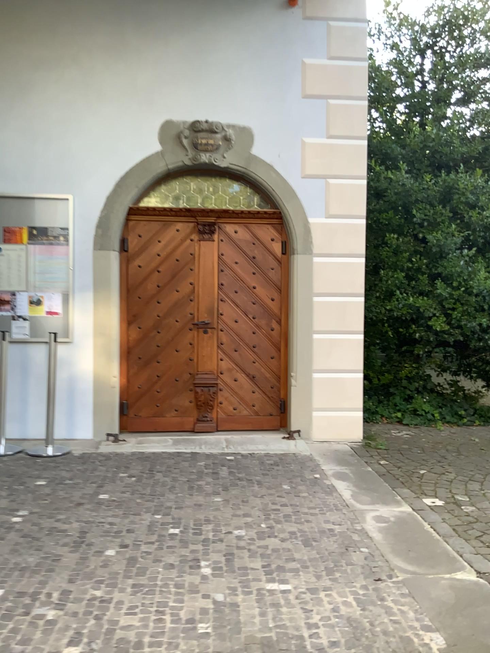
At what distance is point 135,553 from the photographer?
2.73m

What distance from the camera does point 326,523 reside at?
3.22m

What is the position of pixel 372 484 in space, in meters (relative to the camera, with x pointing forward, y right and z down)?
(3.92, 0.93, 1.19)

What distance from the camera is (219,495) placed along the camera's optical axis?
3609 mm

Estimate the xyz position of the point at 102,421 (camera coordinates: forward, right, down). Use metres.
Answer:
(4.89, -1.28, 0.91)

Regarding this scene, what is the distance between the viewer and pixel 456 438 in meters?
4.81

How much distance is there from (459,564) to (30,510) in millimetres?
2421

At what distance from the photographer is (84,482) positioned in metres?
3.76

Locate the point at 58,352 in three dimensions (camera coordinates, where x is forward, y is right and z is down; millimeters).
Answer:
(4660, -1590, 280)

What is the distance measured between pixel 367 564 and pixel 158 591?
106cm

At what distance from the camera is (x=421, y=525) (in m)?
3.23

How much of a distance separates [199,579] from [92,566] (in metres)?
0.53

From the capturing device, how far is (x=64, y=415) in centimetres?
468

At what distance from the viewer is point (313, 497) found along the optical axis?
3.63 meters

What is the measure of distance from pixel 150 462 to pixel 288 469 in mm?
1089

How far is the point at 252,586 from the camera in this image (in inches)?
96.5
